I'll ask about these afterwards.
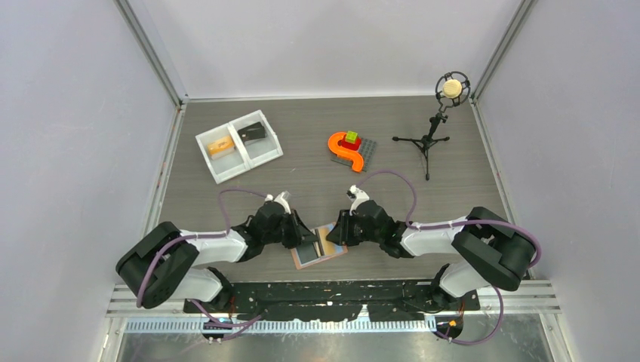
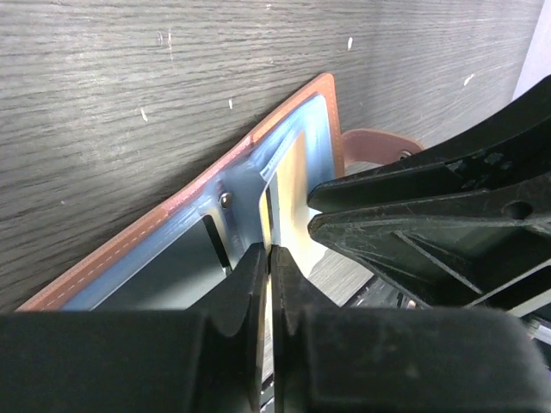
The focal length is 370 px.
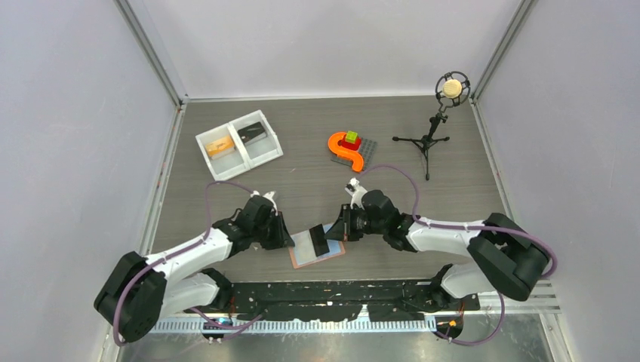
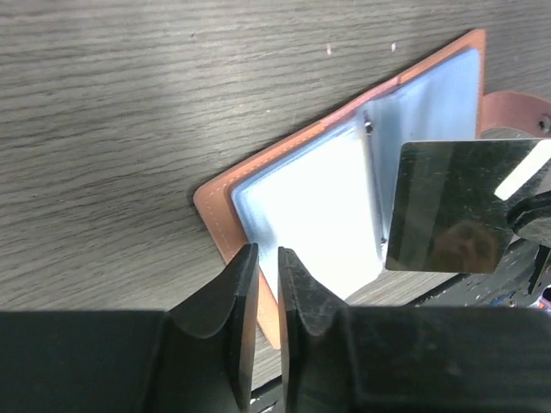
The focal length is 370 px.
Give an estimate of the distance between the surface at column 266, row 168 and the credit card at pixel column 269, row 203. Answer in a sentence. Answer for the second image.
Measured point to point, the surface at column 266, row 168 and the credit card at pixel column 269, row 203 are 14 millimetres apart.
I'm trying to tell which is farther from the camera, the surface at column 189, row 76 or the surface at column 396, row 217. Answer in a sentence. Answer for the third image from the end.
Given the surface at column 189, row 76 and the surface at column 396, row 217, the farther one from the lens is the surface at column 396, row 217.
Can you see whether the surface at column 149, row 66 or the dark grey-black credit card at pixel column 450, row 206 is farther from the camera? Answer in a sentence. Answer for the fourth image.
As for the surface at column 149, row 66 and the dark grey-black credit card at pixel column 450, row 206, the farther away is the dark grey-black credit card at pixel column 450, row 206.
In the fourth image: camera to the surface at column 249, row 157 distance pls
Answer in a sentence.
The distance from the camera to the surface at column 249, row 157 is 141 millimetres.
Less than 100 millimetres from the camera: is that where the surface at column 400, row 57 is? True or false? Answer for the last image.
False.
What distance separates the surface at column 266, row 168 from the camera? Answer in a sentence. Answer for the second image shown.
The depth of the surface at column 266, row 168 is 142 millimetres.
